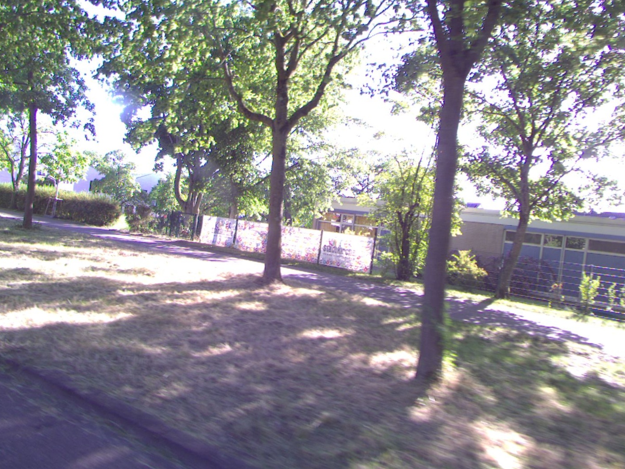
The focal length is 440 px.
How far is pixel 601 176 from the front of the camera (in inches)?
606

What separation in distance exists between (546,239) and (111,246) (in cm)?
2081

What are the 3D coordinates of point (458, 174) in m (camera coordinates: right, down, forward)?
(1.51, -0.60, 4.58)

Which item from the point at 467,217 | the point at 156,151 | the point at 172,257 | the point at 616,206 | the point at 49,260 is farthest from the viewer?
the point at 156,151

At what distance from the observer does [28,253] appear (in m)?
11.3

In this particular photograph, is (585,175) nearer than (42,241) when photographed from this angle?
No

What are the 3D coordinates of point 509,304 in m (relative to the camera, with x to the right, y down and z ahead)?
(6.02, 2.05, 13.50)

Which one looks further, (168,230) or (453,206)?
(168,230)

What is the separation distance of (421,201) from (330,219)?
1027cm

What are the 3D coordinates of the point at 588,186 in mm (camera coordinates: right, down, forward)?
(9963, -1684, 15971)

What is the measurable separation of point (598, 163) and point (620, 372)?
12.3 metres

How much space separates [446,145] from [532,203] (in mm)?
14654

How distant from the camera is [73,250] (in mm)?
13289

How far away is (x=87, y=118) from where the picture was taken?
19390 millimetres

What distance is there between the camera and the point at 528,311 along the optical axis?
495 inches

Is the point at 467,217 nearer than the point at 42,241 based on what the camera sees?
No

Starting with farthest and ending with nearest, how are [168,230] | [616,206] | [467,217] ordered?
[168,230] > [467,217] > [616,206]

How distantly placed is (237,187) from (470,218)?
11761 millimetres

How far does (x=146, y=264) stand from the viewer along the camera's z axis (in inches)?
480

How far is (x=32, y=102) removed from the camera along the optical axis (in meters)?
16.1

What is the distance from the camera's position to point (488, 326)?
9.08 m

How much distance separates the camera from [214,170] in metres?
24.8

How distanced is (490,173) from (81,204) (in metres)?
24.3
